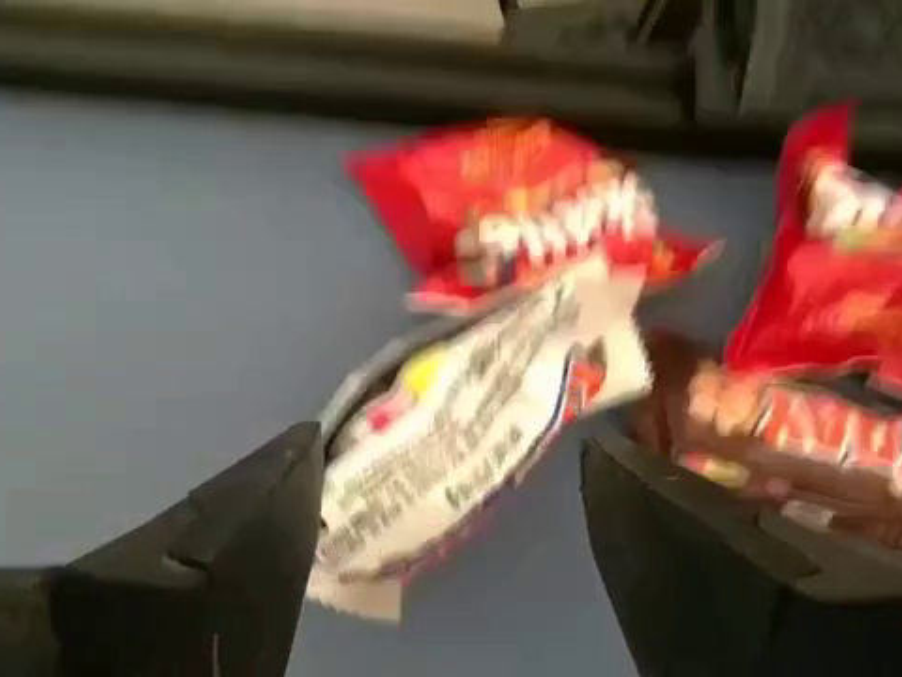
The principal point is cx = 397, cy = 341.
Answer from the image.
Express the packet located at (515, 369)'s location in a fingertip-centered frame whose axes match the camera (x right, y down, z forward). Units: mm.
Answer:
(14, -13, 19)
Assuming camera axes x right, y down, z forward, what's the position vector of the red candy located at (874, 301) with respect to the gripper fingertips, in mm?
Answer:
(92, -27, 21)
